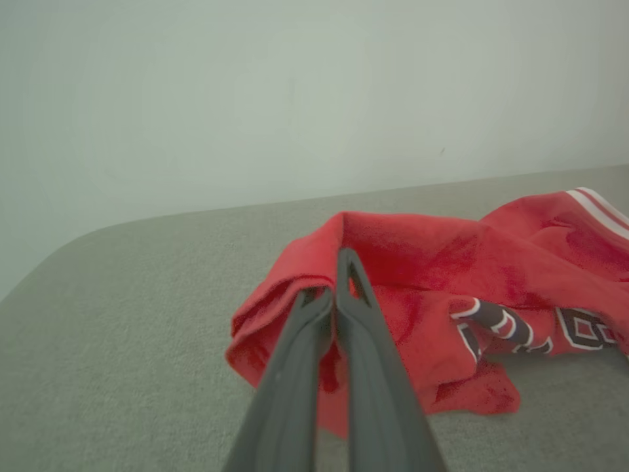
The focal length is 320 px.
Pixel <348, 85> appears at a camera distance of 51.8 cm.
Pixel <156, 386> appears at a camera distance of 20.7 cm.
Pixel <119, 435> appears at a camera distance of 18.3 cm.
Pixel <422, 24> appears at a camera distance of 48.7 cm.
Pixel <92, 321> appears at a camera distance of 26.6 cm.
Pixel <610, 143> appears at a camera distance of 61.3 cm.
